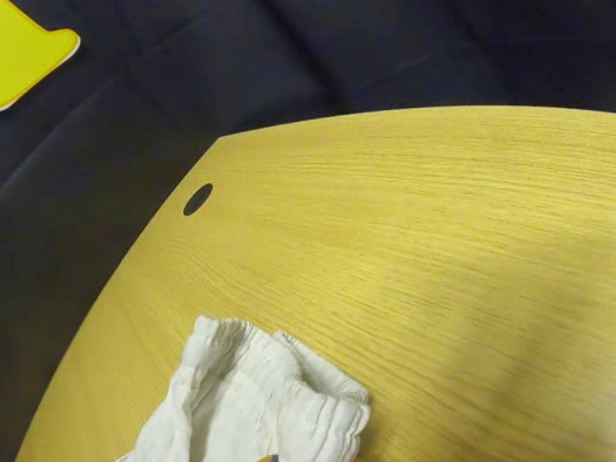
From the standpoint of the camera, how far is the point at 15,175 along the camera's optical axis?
378 mm

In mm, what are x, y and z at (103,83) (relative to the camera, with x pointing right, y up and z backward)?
(-284, 256, -442)

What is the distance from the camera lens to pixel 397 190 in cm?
23.5

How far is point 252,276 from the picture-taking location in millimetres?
268

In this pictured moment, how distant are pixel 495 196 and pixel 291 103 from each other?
49.3cm

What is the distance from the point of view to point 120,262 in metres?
0.527

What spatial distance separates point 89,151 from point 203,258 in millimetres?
292

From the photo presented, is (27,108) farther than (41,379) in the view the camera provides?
No

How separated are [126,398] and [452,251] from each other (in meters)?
0.298

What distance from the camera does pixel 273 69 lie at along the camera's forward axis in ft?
1.849

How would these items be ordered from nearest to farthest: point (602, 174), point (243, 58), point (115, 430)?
point (602, 174) → point (115, 430) → point (243, 58)

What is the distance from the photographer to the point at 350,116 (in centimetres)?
35.4

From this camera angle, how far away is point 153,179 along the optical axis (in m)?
0.543

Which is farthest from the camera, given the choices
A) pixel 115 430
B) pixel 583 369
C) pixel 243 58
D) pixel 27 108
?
pixel 243 58

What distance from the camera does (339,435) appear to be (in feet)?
0.358

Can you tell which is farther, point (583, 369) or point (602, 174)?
point (602, 174)

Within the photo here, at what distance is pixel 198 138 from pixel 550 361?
59.3 centimetres

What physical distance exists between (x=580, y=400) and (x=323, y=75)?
2.006 ft

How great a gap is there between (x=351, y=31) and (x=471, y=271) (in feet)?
1.711

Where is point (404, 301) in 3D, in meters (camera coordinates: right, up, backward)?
(0.047, -0.038, -0.175)

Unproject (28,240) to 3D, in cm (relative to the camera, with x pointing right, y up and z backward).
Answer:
(-38.1, 0.6, -40.9)

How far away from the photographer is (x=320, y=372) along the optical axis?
0.535 ft
